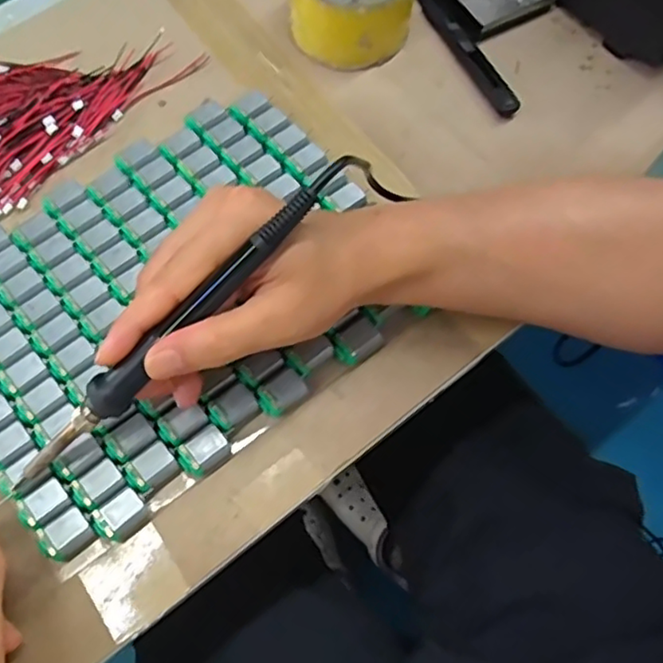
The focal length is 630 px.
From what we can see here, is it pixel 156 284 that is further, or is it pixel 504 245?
pixel 504 245

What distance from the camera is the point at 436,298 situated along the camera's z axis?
1.135 feet

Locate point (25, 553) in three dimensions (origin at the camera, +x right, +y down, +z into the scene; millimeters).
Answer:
(-161, 117, 309)

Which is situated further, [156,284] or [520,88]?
[520,88]

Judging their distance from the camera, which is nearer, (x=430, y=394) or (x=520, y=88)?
(x=430, y=394)

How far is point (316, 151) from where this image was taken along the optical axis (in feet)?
1.351

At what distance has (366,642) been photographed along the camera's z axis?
1.403ft

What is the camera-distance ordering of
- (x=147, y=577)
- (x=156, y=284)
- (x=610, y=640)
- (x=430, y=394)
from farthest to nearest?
(x=610, y=640)
(x=430, y=394)
(x=147, y=577)
(x=156, y=284)

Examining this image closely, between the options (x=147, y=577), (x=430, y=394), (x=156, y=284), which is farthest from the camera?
(x=430, y=394)

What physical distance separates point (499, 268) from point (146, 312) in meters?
0.181

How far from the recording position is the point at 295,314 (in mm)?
288

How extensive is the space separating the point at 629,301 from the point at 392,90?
0.724 ft

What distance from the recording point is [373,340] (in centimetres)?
36.7

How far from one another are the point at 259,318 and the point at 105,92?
250mm

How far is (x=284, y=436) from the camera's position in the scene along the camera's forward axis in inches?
13.69

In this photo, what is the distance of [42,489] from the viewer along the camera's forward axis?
309 mm

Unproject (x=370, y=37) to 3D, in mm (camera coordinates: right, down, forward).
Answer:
(25, -200, 441)

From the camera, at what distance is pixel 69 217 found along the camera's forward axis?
1.231ft

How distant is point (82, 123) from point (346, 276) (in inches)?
9.27

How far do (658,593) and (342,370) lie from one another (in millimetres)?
275

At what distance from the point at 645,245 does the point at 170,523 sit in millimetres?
283

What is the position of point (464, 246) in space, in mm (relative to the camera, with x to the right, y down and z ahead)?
(65, -42, 324)

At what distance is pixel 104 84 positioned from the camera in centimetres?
42.9
